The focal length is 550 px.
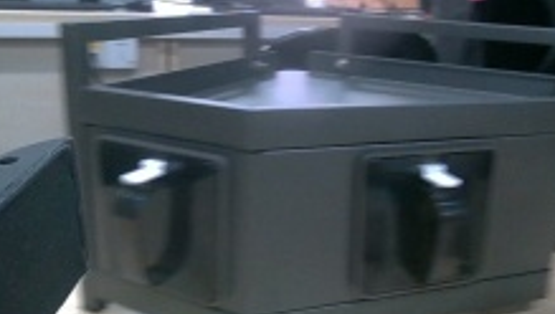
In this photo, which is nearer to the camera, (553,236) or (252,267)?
(252,267)

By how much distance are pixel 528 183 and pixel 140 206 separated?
0.189 metres

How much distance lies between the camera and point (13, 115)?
157.3 cm

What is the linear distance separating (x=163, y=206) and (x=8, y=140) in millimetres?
1523

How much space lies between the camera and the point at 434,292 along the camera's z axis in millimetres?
269

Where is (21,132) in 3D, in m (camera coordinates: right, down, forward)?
(-0.732, -0.071, 1.595)

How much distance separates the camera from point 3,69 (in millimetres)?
1523

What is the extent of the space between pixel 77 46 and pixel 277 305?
15.8cm

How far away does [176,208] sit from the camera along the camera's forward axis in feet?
0.806

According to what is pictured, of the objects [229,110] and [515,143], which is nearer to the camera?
[229,110]

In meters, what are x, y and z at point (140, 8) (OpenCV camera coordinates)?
(-0.441, -0.481, 1.765)

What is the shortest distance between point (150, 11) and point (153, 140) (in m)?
1.590

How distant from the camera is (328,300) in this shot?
250 millimetres

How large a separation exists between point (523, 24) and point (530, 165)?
4.883 feet

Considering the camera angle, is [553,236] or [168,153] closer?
[168,153]

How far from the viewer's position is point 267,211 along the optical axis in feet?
0.759

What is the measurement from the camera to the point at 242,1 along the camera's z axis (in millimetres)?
2012

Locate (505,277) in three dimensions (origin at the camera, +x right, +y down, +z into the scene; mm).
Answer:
(119, 62, 286)

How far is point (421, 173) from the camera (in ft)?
0.802

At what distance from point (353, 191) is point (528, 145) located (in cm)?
9.7

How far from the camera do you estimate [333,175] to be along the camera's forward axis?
0.235 m
